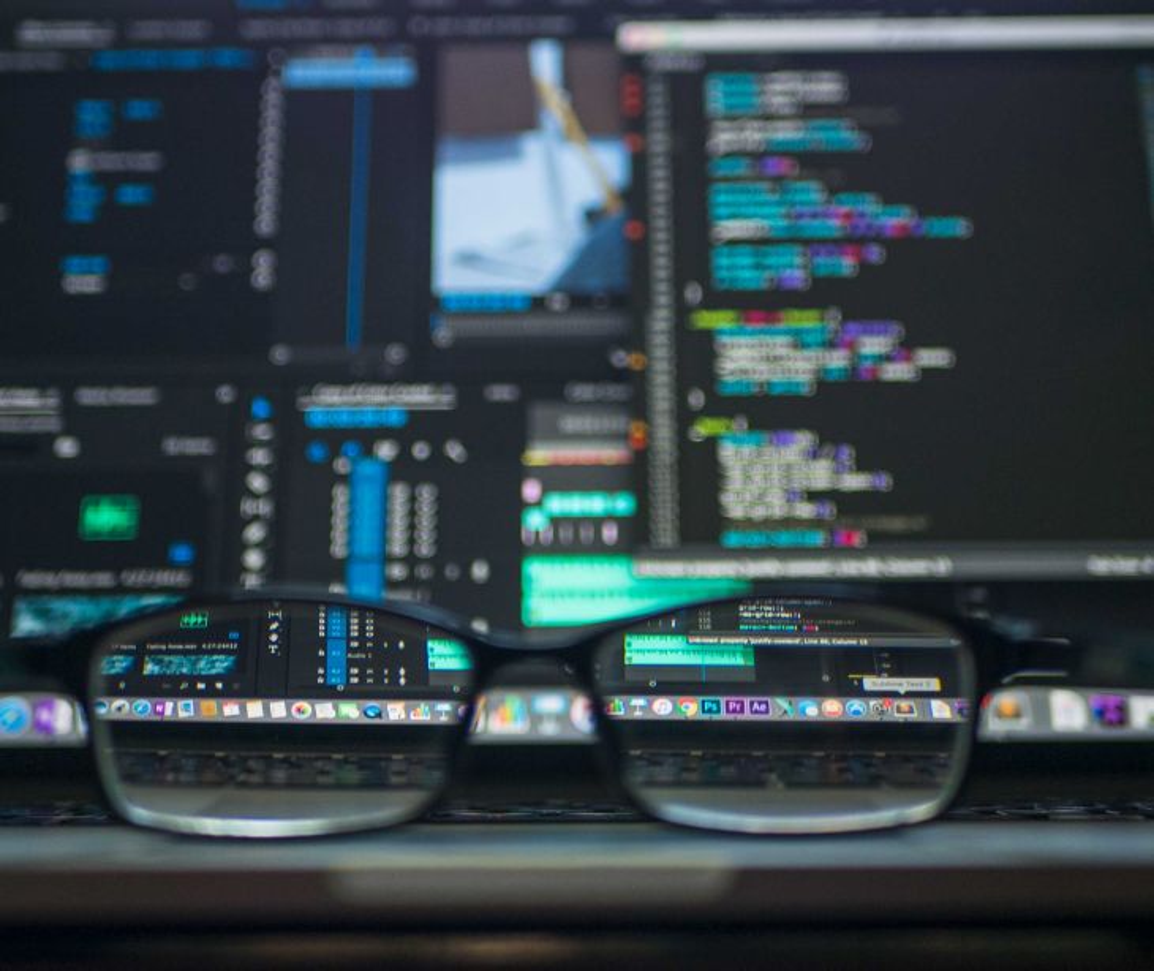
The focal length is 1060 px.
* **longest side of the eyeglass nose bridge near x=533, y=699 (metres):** 0.019
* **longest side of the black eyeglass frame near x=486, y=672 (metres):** 0.129
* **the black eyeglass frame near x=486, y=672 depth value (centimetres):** 14.4
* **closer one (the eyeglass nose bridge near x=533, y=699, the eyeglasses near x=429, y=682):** eyeglasses
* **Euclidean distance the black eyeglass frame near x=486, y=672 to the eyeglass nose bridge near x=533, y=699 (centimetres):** 2.7
